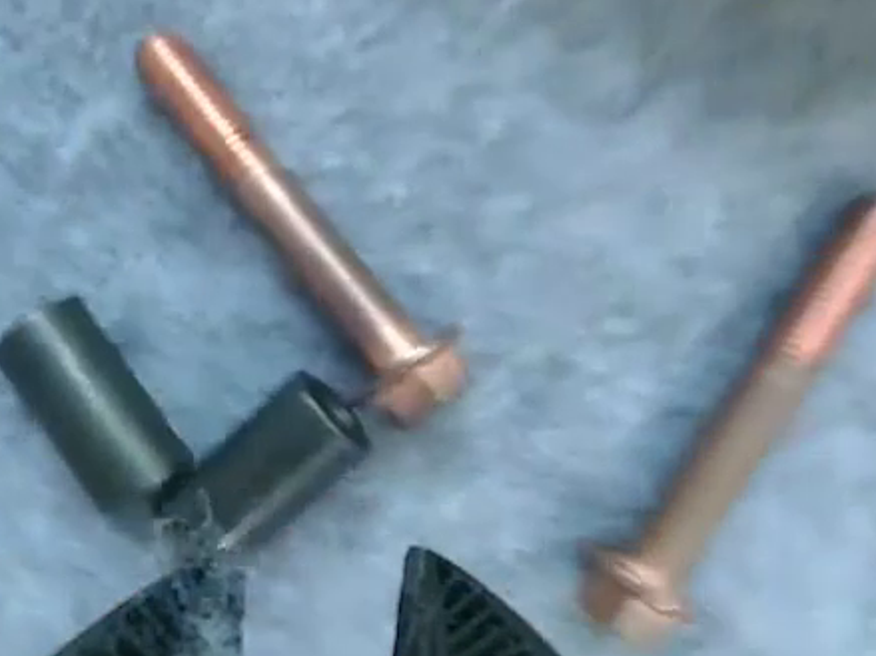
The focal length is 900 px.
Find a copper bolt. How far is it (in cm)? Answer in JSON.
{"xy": [420, 371], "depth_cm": 13.3}
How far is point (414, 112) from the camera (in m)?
0.142
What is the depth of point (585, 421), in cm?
14.4
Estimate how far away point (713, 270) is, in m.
0.137
